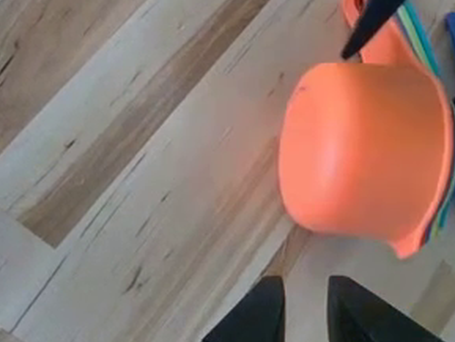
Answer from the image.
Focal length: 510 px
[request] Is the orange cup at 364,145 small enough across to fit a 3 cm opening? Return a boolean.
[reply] False
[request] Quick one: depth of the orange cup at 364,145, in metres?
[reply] 0.208 m.
